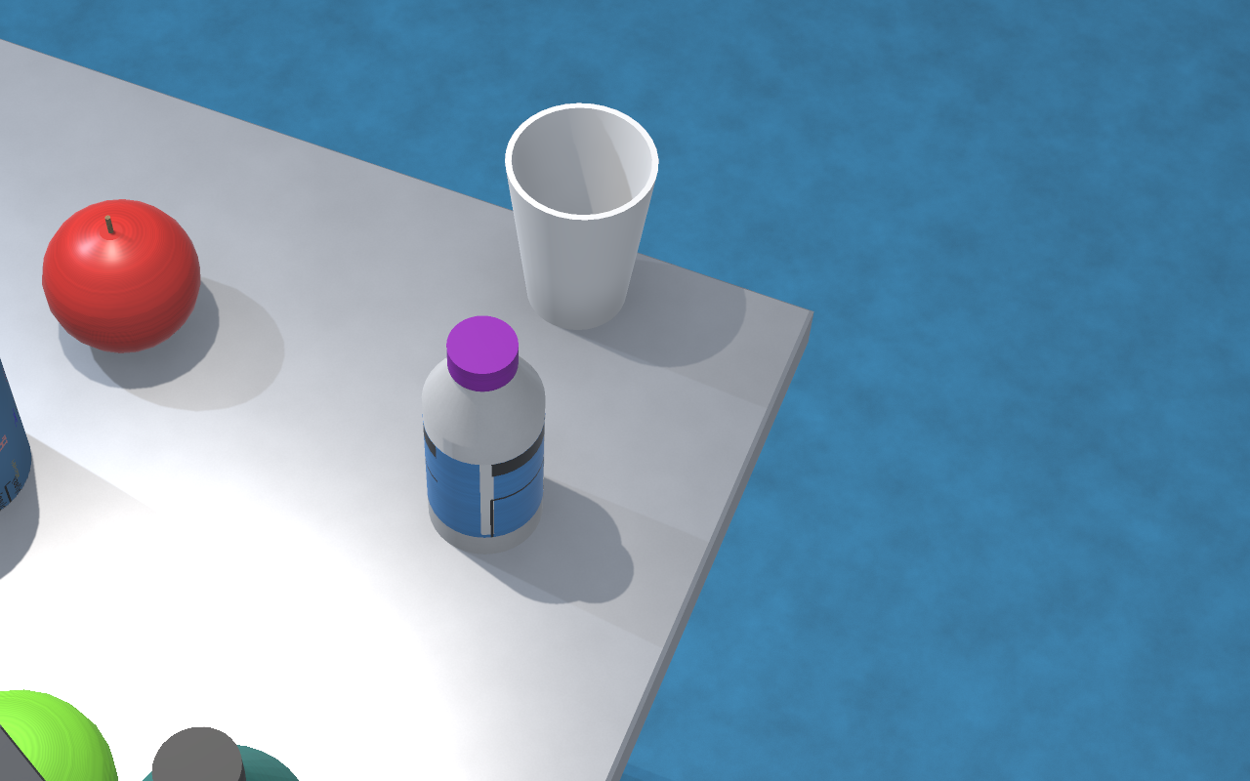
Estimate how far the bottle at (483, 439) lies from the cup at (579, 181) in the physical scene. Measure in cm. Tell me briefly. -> About 18.7 cm.
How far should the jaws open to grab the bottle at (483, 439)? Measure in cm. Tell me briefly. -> The bottle at (483, 439): about 5.2 cm.
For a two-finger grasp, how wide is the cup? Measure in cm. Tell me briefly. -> It's about 6.4 cm across.
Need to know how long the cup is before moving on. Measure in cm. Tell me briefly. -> It comes to about 11.0 cm.
